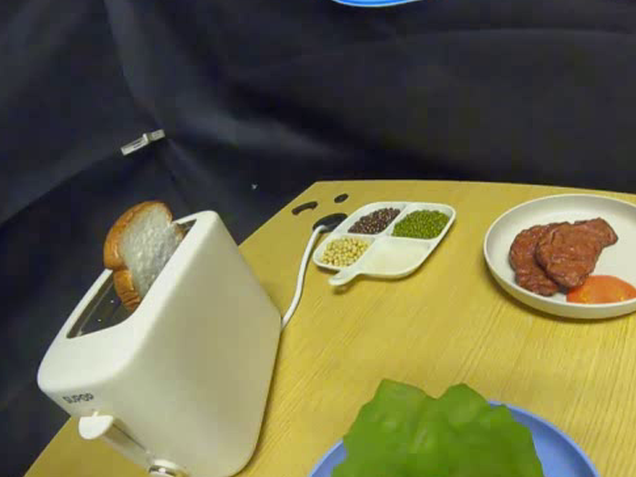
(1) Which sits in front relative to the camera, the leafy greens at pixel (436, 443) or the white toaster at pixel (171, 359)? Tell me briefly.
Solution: The leafy greens.
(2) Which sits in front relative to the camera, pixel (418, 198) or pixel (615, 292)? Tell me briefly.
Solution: Pixel (615, 292).
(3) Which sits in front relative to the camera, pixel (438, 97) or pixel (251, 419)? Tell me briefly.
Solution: Pixel (251, 419).
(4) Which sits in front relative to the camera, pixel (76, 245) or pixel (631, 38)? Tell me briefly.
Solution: Pixel (631, 38).
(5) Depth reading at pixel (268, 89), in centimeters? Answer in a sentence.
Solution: It's roughly 76.8 cm from the lens.
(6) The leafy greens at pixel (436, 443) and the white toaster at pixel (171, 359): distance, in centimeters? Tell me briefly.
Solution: About 18.5 cm, straight-line.
